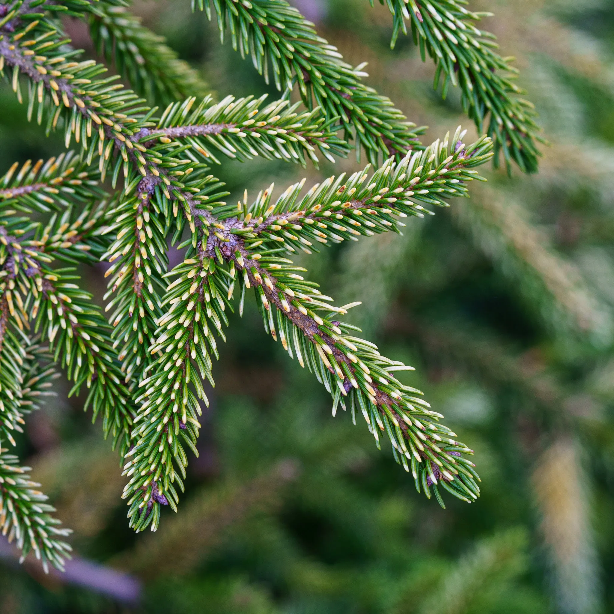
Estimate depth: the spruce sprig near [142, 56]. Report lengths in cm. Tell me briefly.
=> 27.0 centimetres, roughly.
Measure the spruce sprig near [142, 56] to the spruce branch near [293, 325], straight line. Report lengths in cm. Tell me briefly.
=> About 11.6 centimetres, straight-line.
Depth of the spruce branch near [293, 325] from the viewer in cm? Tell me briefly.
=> About 21.3 centimetres.
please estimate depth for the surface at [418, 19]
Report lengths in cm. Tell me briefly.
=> It's 23.0 centimetres away.
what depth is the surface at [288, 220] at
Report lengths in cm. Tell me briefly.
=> Estimated at 21.5 centimetres.
